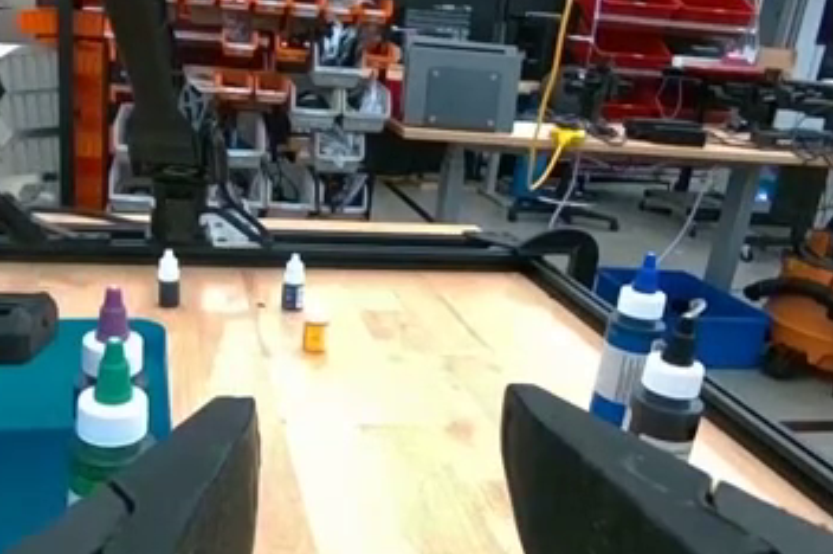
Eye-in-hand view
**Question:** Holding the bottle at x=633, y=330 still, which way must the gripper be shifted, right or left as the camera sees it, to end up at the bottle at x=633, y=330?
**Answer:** Right.

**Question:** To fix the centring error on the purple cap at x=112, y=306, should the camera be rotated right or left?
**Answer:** Left.

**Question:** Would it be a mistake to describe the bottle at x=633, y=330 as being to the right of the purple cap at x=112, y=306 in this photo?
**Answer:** No.

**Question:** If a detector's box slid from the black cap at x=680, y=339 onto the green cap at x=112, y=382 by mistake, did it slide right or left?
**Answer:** Left.

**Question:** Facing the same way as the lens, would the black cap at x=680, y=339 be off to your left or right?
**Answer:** Right.

